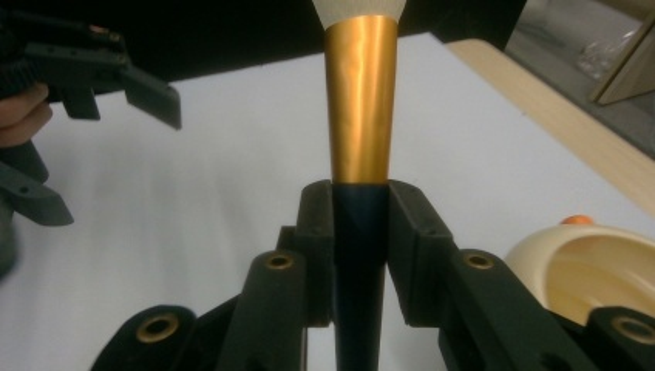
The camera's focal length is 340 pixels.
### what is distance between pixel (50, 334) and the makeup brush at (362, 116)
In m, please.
~0.259 m.

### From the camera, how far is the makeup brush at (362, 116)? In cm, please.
~8.2 cm.

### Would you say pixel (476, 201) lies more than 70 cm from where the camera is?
No.

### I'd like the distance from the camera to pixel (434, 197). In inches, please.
~11.4 in.

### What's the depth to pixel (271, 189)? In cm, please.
~29.5 cm.

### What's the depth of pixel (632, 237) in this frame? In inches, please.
~6.1 in.

